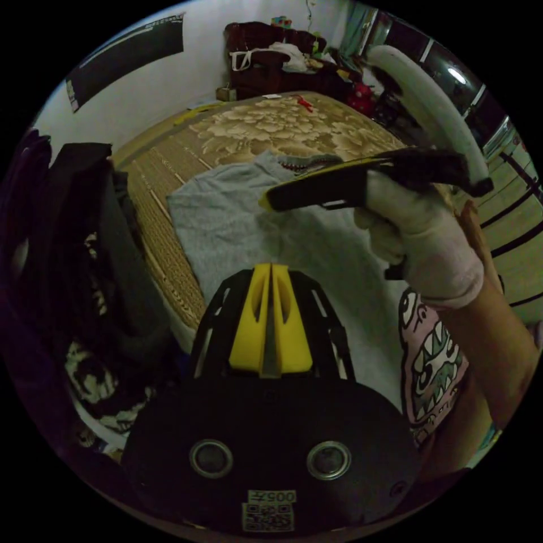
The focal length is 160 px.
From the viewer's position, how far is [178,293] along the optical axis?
23.3 centimetres

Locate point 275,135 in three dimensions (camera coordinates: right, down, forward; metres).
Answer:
(0.006, -0.413, 0.355)

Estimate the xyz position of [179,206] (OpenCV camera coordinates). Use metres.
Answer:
(-0.190, -0.143, 0.271)

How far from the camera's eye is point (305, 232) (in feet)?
0.886

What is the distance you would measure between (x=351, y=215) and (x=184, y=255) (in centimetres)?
32.3

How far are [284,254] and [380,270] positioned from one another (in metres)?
0.180

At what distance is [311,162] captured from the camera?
0.313 m

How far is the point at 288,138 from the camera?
355 mm

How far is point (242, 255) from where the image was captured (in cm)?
25.2

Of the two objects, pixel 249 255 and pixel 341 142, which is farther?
pixel 341 142

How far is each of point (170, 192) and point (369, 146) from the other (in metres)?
0.630

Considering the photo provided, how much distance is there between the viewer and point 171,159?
0.313m

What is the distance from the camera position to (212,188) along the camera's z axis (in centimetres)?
28.2

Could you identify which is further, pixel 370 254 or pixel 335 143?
pixel 335 143

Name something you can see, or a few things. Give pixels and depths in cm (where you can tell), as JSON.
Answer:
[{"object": "floral mat", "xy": [283, 124]}, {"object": "light gray short sleeve shirt", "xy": [225, 220], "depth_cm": 26.3}, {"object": "white curved bar", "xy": [430, 107]}]

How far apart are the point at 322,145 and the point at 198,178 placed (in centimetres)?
35.7

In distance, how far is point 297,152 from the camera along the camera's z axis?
342mm
